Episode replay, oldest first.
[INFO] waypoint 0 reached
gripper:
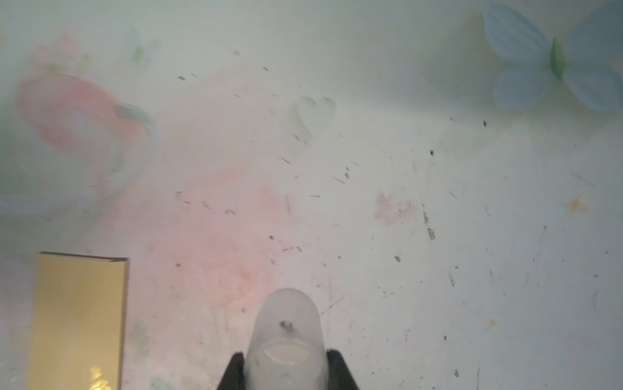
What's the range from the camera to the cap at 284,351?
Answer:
8.2 cm
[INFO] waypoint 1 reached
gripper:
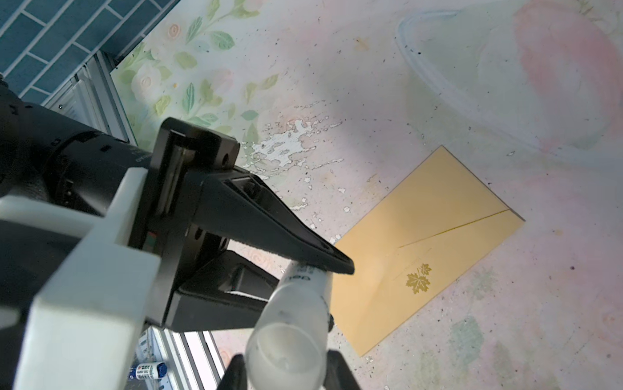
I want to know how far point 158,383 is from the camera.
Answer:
41.6 cm
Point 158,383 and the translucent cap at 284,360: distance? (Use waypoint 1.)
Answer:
44.8 cm
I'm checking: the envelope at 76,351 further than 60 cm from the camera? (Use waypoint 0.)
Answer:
No
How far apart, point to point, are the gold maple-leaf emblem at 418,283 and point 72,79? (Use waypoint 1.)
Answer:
70.5 cm
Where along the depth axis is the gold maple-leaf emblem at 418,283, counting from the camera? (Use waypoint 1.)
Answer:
35.0 cm
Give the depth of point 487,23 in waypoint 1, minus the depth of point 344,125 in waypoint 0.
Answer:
10.3 cm
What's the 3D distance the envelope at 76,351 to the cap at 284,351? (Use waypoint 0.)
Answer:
32.0 cm
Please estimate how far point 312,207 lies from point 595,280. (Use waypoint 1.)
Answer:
28.6 cm
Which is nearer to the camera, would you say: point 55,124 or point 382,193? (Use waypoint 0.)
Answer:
Point 382,193
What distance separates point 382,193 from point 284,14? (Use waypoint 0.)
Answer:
18.1 cm
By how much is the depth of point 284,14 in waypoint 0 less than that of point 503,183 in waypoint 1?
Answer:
6.3 cm
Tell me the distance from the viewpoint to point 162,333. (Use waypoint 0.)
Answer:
27.3 cm
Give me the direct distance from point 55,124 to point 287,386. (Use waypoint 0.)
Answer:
37.2 cm
